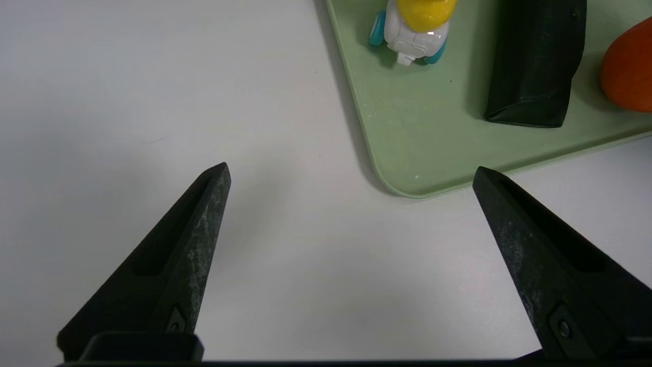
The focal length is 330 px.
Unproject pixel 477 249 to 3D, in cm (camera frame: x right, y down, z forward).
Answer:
(12.2, 5.1, 26.2)

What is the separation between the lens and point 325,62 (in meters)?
0.261

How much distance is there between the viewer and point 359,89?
0.259 metres

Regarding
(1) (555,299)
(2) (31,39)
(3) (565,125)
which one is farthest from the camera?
(3) (565,125)

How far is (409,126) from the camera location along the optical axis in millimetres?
262

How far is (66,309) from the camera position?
217mm

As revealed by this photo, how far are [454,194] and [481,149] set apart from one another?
0.145 feet

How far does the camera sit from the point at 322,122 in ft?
0.837

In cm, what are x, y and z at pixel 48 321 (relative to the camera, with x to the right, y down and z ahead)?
(-18.4, 9.0, 21.5)

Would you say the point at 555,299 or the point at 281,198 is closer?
the point at 555,299

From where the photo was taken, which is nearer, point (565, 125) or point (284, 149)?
point (284, 149)

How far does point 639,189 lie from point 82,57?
1.536ft

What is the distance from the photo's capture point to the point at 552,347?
8.0cm

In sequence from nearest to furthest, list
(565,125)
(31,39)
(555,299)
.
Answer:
1. (555,299)
2. (31,39)
3. (565,125)

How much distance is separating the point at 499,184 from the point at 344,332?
0.176m

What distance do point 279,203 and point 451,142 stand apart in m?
0.146

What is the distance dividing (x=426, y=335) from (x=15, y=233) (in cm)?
29.9

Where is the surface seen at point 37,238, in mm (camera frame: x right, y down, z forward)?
(-195, 35, 220)

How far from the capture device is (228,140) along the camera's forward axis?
0.800ft

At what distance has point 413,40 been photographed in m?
0.236

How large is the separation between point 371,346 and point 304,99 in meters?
0.194

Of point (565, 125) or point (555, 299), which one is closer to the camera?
point (555, 299)

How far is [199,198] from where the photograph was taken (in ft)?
0.327
